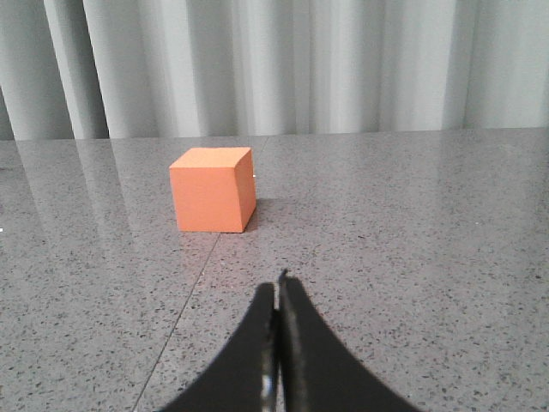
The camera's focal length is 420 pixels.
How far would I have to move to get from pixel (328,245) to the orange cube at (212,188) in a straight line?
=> 11.1 centimeters
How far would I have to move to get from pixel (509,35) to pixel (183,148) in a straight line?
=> 51.0 centimeters
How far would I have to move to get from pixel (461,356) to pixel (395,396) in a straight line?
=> 19.2 centimeters
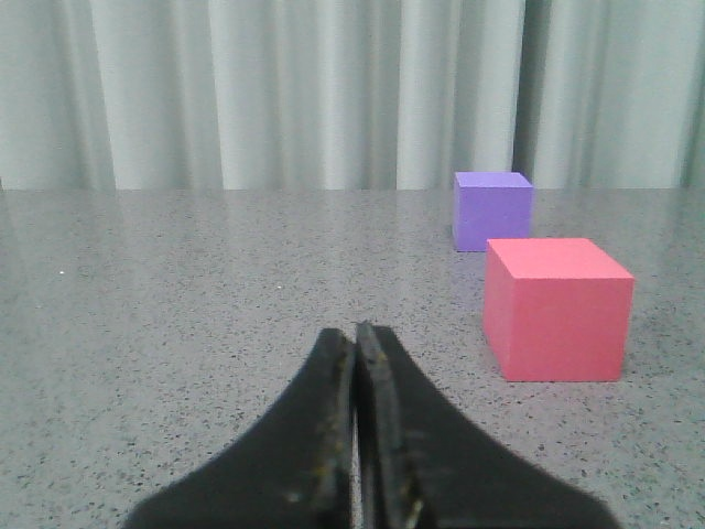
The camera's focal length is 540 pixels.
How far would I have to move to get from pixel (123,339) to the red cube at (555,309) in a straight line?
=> 25.7 centimeters
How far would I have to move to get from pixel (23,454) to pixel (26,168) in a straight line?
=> 57.9 centimeters
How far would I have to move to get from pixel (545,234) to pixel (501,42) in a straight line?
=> 26.4 centimeters
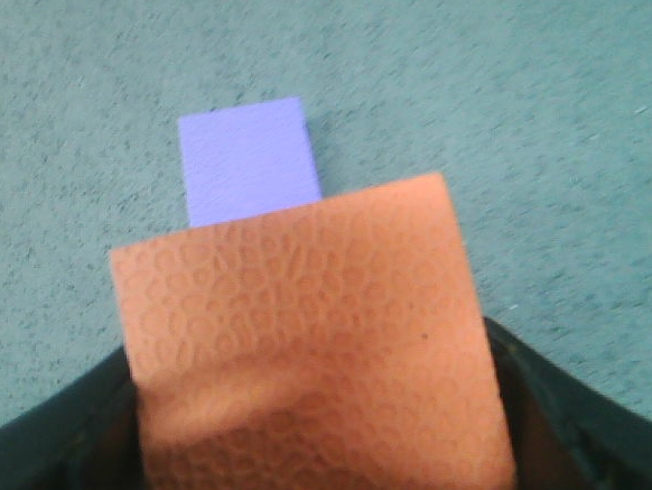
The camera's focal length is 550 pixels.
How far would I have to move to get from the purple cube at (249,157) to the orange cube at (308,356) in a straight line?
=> 17.5 centimeters
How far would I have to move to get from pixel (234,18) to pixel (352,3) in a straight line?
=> 7.7 centimeters
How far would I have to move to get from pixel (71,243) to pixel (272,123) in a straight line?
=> 13.8 centimeters
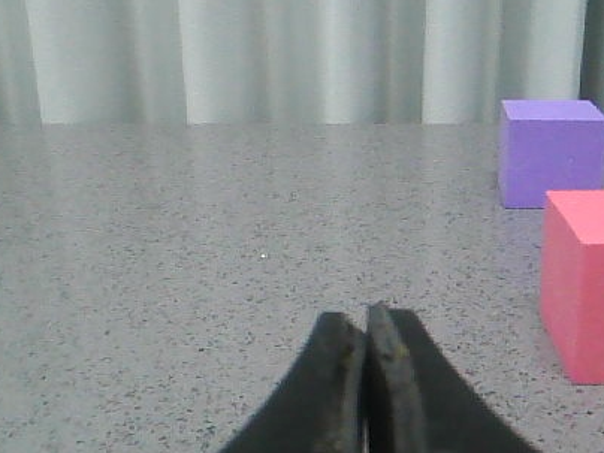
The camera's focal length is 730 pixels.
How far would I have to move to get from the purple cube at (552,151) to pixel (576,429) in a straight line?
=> 23.3 centimeters
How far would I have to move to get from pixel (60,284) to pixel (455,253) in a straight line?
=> 21.2 centimeters
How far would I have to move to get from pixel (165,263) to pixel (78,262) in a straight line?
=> 4.9 centimeters
